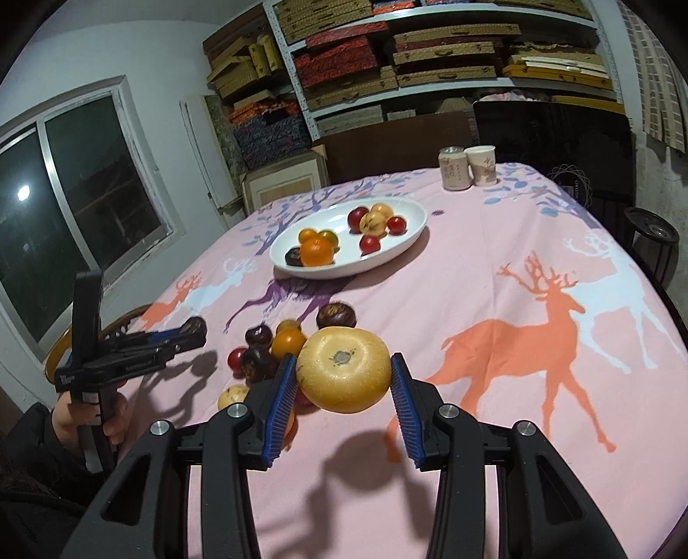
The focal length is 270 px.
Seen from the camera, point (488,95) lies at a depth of 1.014 metres.
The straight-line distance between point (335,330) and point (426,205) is 0.447 metres.
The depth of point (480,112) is 0.993 metres.
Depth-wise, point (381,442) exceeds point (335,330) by 0.039 metres.
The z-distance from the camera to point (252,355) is 0.230 metres.
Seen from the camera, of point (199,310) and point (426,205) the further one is point (426,205).
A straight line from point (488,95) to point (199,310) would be 1.551 metres long.
